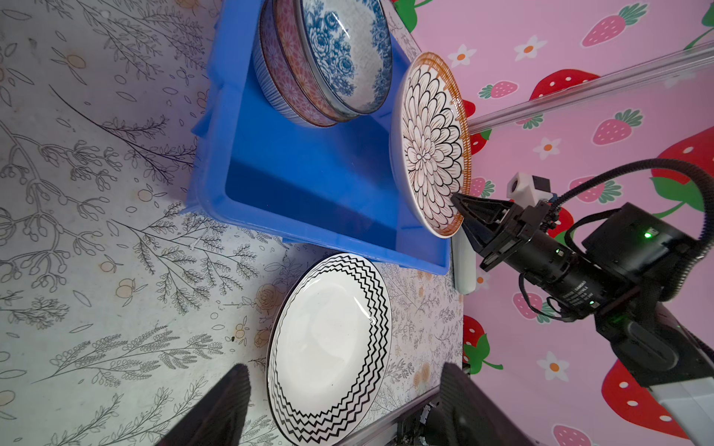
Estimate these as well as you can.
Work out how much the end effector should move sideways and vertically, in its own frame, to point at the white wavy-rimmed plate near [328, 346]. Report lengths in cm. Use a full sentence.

To line the gripper up with the white wavy-rimmed plate near [328, 346] in its own frame, it should move 2.1 centimetres left and 18.3 centimetres down.

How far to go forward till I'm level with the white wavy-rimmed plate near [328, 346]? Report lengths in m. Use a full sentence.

Counting only the direction the gripper points, the white wavy-rimmed plate near [328, 346] is ahead of the jaw tips by 0.171 metres.

